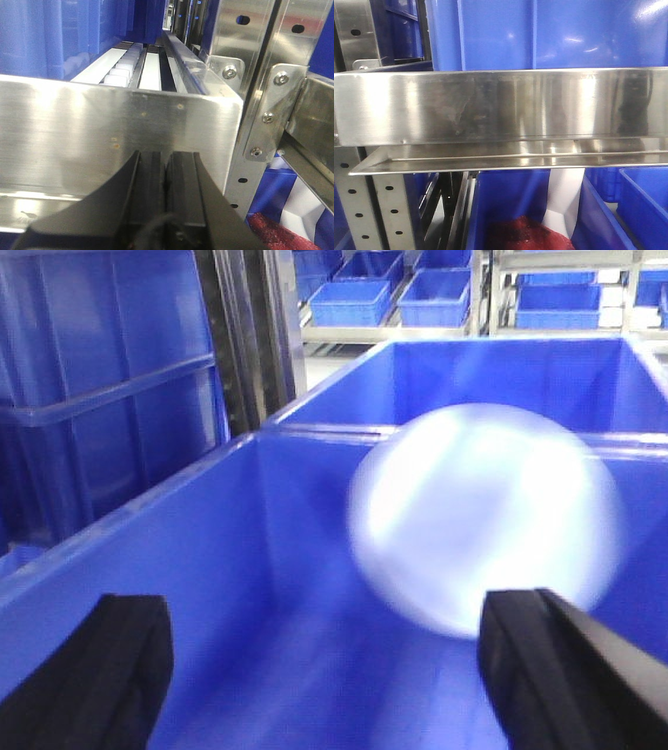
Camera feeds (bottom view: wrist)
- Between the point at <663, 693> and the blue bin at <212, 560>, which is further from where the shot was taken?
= blue bin at <212, 560>
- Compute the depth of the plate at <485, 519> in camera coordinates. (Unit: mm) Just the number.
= 455
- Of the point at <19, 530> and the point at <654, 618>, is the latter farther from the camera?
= No
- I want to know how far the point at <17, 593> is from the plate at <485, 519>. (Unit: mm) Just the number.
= 319
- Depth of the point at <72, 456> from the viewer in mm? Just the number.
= 603
